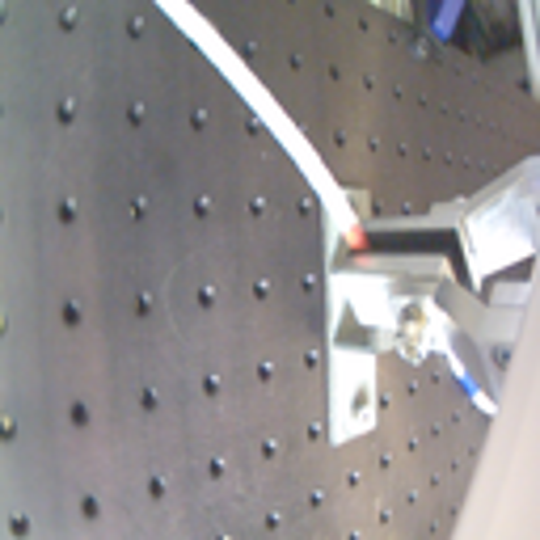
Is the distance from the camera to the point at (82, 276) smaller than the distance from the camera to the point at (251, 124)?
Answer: Yes
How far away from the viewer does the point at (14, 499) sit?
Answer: Roughly 12.1 cm
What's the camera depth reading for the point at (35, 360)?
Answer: Roughly 12.7 cm
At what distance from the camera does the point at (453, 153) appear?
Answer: Roughly 26.8 cm
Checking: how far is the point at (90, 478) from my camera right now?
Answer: Roughly 13.6 cm
